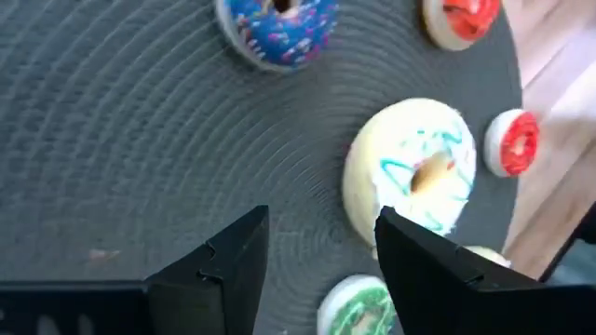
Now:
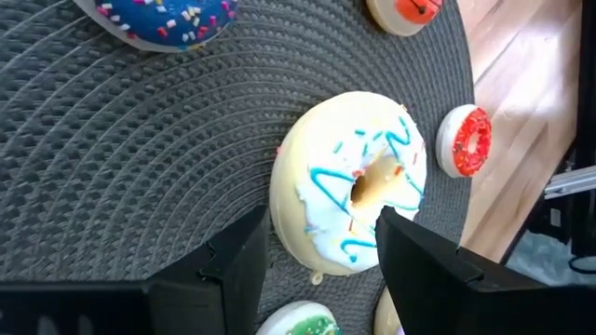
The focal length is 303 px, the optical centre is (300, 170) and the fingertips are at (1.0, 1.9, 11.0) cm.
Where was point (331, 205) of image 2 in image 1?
[396, 191]
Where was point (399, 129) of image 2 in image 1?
[453, 130]
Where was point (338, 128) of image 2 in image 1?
[402, 128]
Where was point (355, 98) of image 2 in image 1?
[414, 103]
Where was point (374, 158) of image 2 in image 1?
[432, 153]
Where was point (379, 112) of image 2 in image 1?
[435, 115]
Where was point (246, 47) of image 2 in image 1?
[330, 65]
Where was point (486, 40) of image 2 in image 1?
[537, 47]
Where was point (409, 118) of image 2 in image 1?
[461, 121]
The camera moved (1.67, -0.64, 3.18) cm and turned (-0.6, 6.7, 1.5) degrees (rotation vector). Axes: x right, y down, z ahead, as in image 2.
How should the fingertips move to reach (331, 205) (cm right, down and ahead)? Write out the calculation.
In image 1: (396, 191)
Lens distortion: small
With the camera's turn undone = (396, 191) rotated by (0.6, -6.7, -1.5) degrees = (359, 185)
Parallax in x = 359 - 331 = 28 px
Pixels from centre = 359 - 300 = 59 px
Depth = (focal length × move right - pixels from centre × move ahead) / parallax = (303 × 1.67 - 59 × 3.18) / 28 = (506.01 - 187.62) / 28 = 318.39 / 28 = 11.4 cm
Right of the camera = (x - centre x) × depth / focal length = (331 - 300) × 11.4 / 303 = 1.2 cm
Down from the camera = (y - centre y) × depth / focal length = (205 - 170) × 11.4 / 303 = 1.3 cm
Offset = (right, down, depth) - fingertips = (1.2, 1.3, 11.4) - (1.0, 1.9, 11.0) = (0.2, -0.6, 0.4) cm
Between the fingers? maybe
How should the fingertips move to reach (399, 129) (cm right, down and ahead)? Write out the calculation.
In image 1: (453, 130)
Lens distortion: small
With the camera's turn undone = (453, 130) rotated by (0.6, -6.7, -1.5) degrees = (410, 125)
Parallax in x = 410 - 399 = 11 px
Pixels from centre = 410 - 300 = 110 px
Depth = (focal length × move right - pixels from centre × move ahead) / parallax = (303 × 1.67 - 110 × 3.18) / 11 = (506.01 - 349.8) / 11 = 156.21 / 11 = 14.2 cm
Right of the camera = (x - centre x) × depth / focal length = (399 - 300) × 14.2 / 303 = 4.6 cm
Down from the camera = (y - centre y) × depth / focal length = (129 - 170) × 14.2 / 303 = -1.9 cm
Offset = (right, down, depth) - fingertips = (4.6, -1.9, 14.2) - (1.0, 1.9, 11.0) = (3.6, -3.8, 3.2) cm
Between the fingers? no
